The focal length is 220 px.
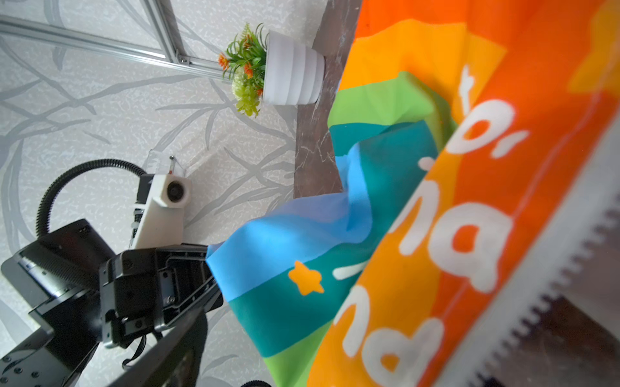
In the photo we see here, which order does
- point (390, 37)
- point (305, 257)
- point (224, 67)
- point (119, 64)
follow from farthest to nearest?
point (119, 64) → point (224, 67) → point (390, 37) → point (305, 257)

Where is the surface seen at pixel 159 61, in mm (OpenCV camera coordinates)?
(-431, -380, 659)

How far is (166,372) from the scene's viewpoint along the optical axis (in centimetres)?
6.7

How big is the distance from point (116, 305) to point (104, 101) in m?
0.711

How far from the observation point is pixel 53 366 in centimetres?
20.2

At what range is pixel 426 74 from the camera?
0.139 meters

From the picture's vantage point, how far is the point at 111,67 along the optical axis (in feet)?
2.120

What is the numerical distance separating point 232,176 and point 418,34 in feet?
2.049

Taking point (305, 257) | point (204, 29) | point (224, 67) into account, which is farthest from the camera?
point (204, 29)

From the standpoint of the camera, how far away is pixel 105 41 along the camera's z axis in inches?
24.53

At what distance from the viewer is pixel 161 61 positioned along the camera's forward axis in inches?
25.97

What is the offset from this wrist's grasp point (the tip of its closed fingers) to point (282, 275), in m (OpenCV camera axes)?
(-0.009, -0.011, 0.022)

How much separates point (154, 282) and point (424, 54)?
265 millimetres

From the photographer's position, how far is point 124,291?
174 mm

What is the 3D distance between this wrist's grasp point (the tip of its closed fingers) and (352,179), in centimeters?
7.3

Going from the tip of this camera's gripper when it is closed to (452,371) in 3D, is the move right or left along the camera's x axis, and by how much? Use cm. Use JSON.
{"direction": "right", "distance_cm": 4.1}

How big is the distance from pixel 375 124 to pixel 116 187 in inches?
27.94

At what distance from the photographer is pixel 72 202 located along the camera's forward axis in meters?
0.575

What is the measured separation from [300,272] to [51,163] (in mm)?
815

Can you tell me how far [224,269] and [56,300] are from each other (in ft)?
0.690

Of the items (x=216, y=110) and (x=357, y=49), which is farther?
(x=216, y=110)

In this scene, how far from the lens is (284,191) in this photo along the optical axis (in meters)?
0.720

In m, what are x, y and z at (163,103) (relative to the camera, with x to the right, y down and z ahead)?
(-0.424, -0.263, 0.667)

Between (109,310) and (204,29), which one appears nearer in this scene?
(109,310)

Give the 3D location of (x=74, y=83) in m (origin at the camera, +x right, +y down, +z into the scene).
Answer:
(-0.642, -0.297, 0.617)

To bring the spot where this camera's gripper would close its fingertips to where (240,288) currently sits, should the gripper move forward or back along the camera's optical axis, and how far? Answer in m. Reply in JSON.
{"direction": "forward", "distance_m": 0.026}

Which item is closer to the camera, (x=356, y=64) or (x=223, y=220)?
(x=356, y=64)
